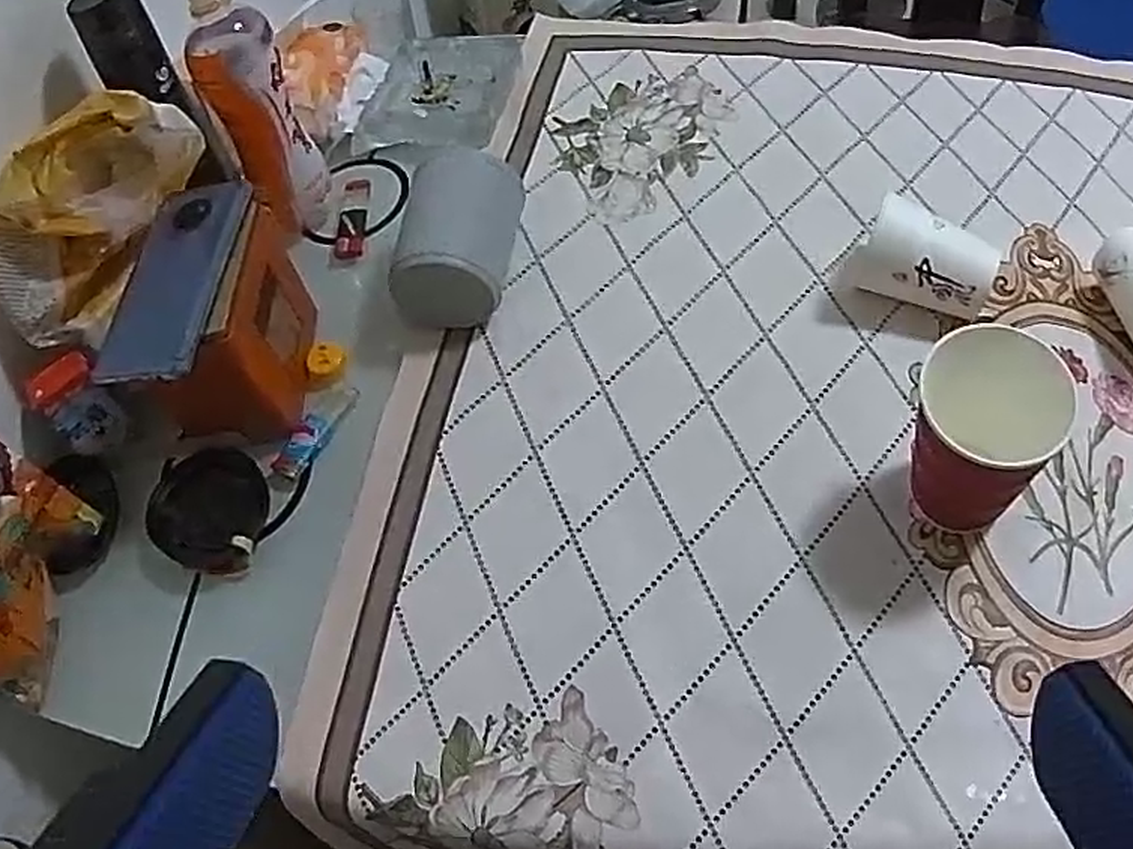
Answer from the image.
The true length of the grey cylinder, not its pixel size, is 12.8 cm.
In reality, the grey cylinder is 7.9 cm wide.
Checking the diamond-pattern cloth against the red cup, the farther from the camera turns out to be the diamond-pattern cloth.
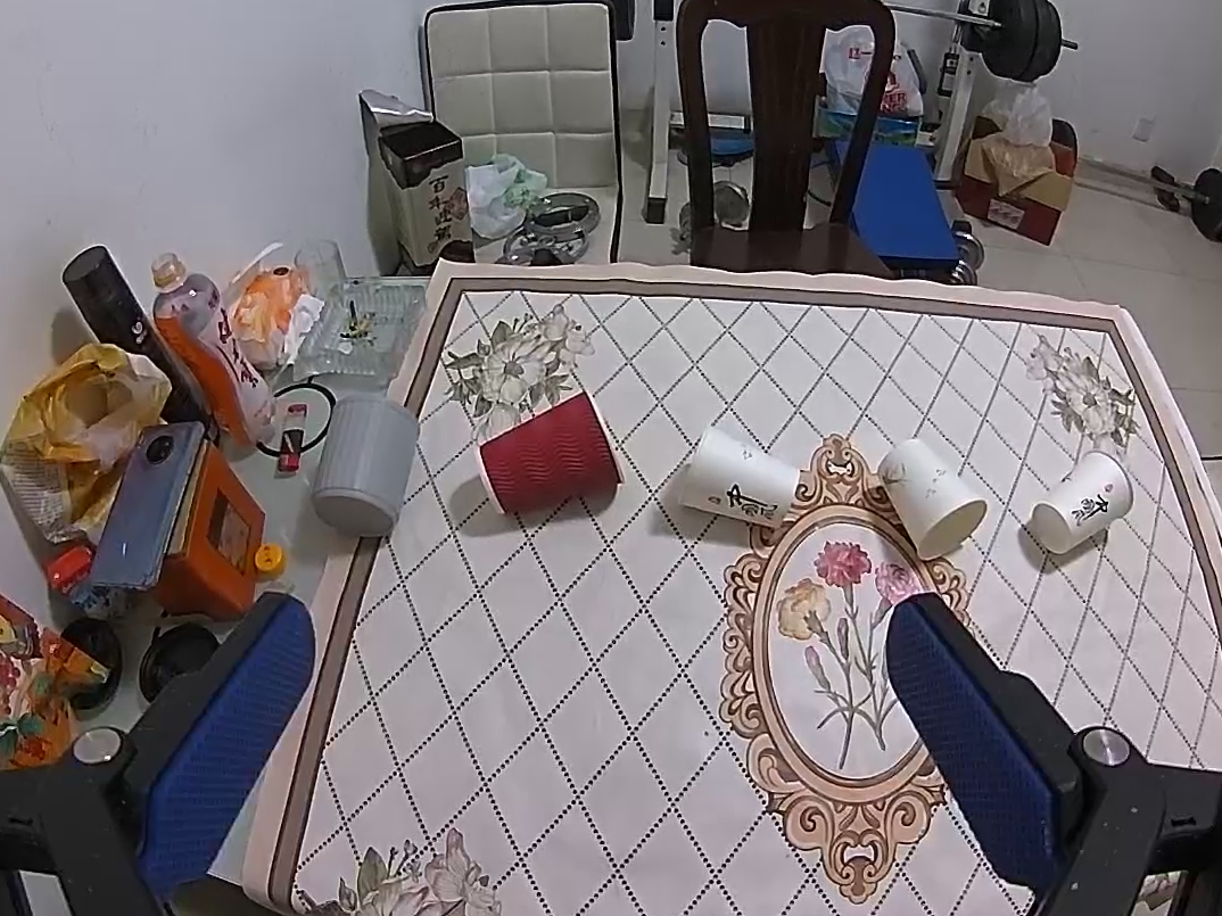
The true length of the dark red ribbed paper cup, not its pixel size, is 10.9 cm.
In reality, the dark red ribbed paper cup is 7.2 cm wide.
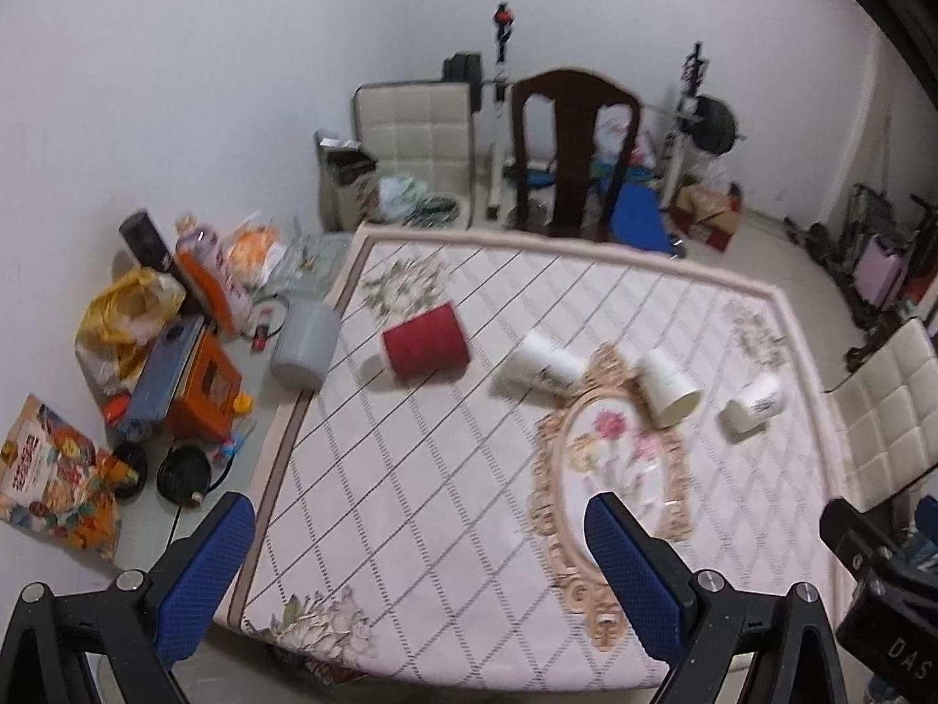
The true length of the red cup, not its pixel size, is 10.6 cm.
In reality, the red cup is 7.3 cm wide.
